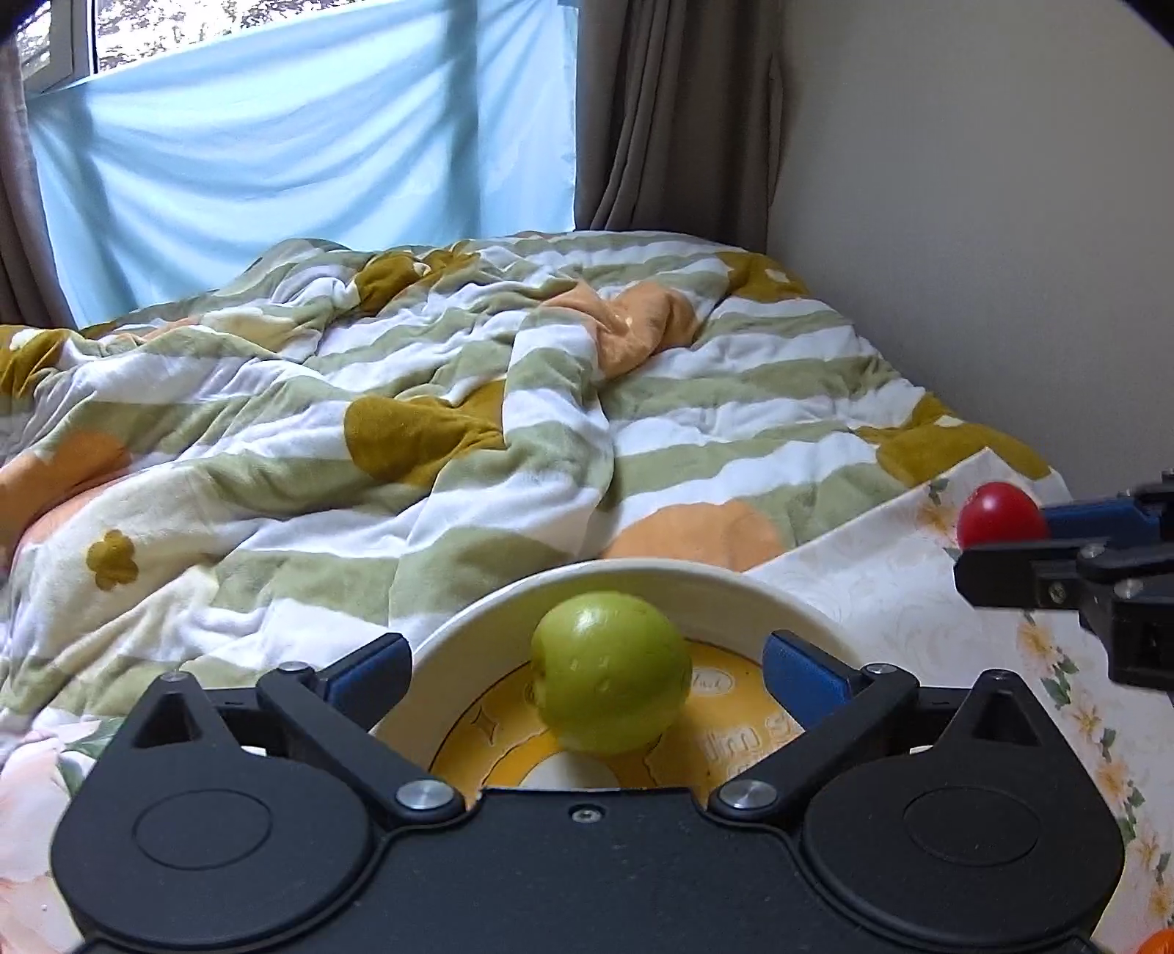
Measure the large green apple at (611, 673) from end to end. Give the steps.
True span ≈ 5.0 cm
Edge pixels: (532, 673), (690, 673)
Span in pixels = 690 − 532 = 158 px
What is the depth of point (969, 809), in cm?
4.9
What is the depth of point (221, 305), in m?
0.74
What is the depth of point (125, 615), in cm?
38.4
